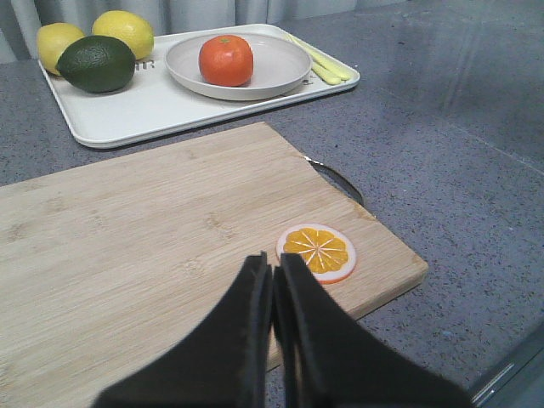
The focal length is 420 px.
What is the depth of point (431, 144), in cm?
47.1
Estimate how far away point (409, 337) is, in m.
0.276
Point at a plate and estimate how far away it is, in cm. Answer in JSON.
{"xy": [282, 64], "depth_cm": 62.0}
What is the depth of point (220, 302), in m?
0.092
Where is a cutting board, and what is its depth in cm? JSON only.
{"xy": [121, 248], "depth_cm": 30.4}
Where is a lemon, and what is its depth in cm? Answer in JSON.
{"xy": [121, 25], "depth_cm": 55.7}
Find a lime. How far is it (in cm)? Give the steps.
Pixel: (97, 63)
Edges: (96, 36), (96, 92)
Size in pixels = 92 − 36 = 56 px
Real size ≈ 6.4 cm
Distance = focal length × real size / size in pixels = 420 × 6.4 / 56 = 48.0 cm
